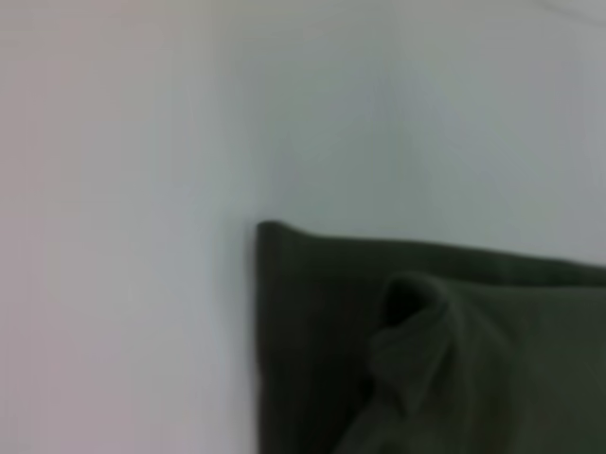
From where the picture was taken, the surface at (514, 176) is about 34.0 centimeters away.
The vector from the surface at (157, 226) to the surface at (514, 176) has a length of 21.6 centimeters.
The surface at (263, 260) and the surface at (64, 200) sit about 8.0 centimeters from each other.
The surface at (373, 148) and the surface at (182, 367) sit about 14.8 centimeters from each other.
The surface at (263, 260) lies at roughly 24.0 centimeters from the camera.
